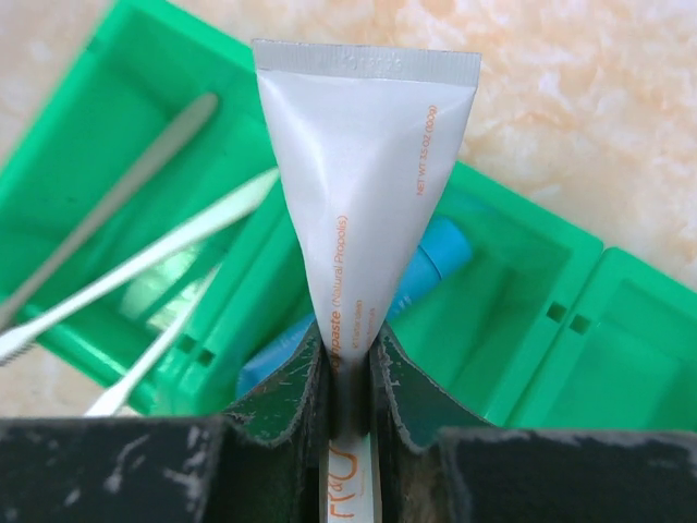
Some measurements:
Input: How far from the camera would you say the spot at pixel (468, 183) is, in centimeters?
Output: 19.2 centimeters
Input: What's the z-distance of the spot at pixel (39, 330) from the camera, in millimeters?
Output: 232 millimeters
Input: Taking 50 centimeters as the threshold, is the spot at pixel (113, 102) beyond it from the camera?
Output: no
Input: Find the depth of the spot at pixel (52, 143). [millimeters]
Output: 220 millimeters
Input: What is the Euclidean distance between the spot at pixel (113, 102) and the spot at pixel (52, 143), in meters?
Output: 0.036 meters
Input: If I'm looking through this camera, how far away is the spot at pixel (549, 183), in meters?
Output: 0.268 meters
